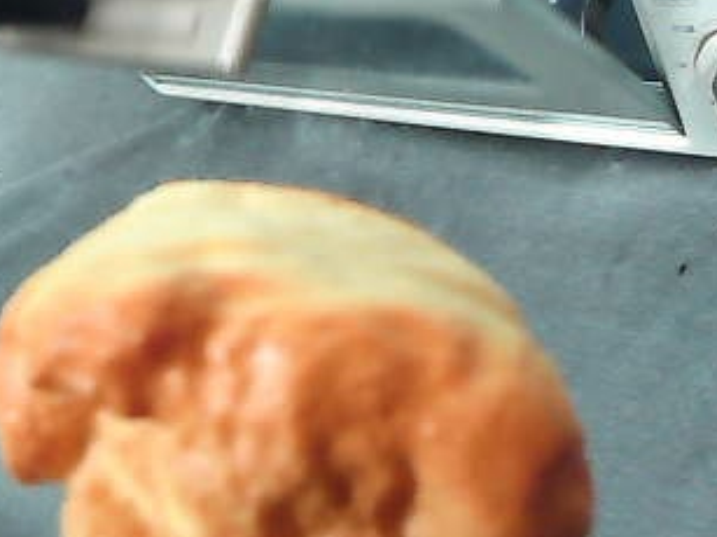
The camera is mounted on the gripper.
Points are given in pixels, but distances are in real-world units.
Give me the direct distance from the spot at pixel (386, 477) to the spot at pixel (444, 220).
Roughly 391mm

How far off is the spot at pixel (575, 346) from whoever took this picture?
Roughly 404mm

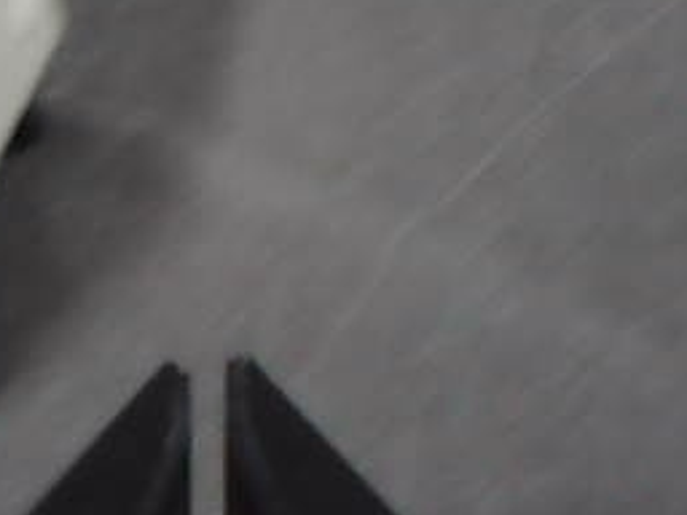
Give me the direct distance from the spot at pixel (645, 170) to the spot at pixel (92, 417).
Roughly 187mm

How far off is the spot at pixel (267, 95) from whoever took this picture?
Roughly 445mm

